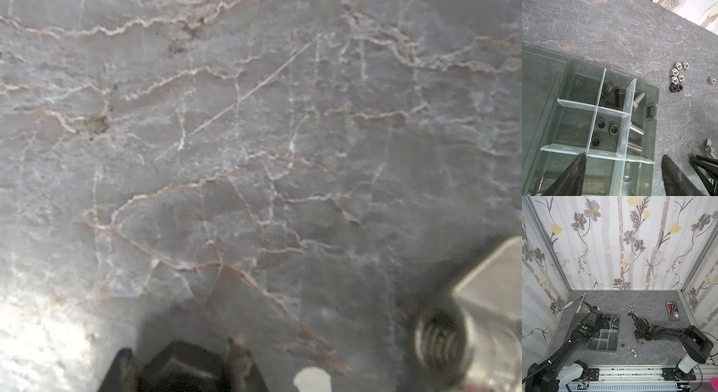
What's the range from the camera to the spot at pixel (300, 251)?
0.103 m

Does the gap between the lens and the silver wing nut at pixel (479, 344) exceed 0.23 m?
no

The silver wing nut at pixel (479, 344) is how far from the grey marbled tabletop at pixel (155, 55)?
0.091 m

what depth is the grey marbled tabletop at pixel (155, 55) at
0.093 m

Tell me how far into the scene the spot at pixel (445, 208) sits, measured from the camera.
0.107 m

Less than 0.049 m between the lens and the spot at pixel (213, 17)?
no

In three-dimensional space, how far apart are the spot at pixel (505, 337) and the spot at pixel (72, 214)?
0.099 m

